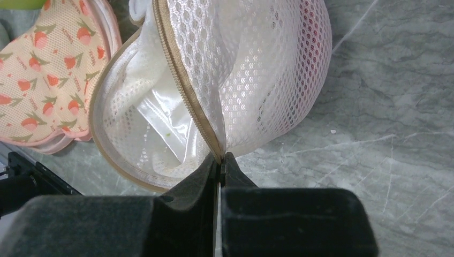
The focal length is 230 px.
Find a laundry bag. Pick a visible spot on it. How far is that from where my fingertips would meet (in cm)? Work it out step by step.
Where the fingertips would meet: at (222, 156), depth ~ 14.9 cm
Laundry bag: at (210, 84), depth ~ 10.3 cm
Forward = object depth - fingertip depth = 10.3 - 14.9 = -4.6 cm
Right of the fingertips ~ -0.3 cm
Down from the fingertips ~ -3.8 cm
Straight-line distance = sqrt(forward**2 + right**2 + down**2) = sqrt((-4.6)**2 + (-0.3)**2 + (-3.8)**2) = 6.0 cm
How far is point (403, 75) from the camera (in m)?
0.182
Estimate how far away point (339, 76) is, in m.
0.201
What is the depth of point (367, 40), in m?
0.189
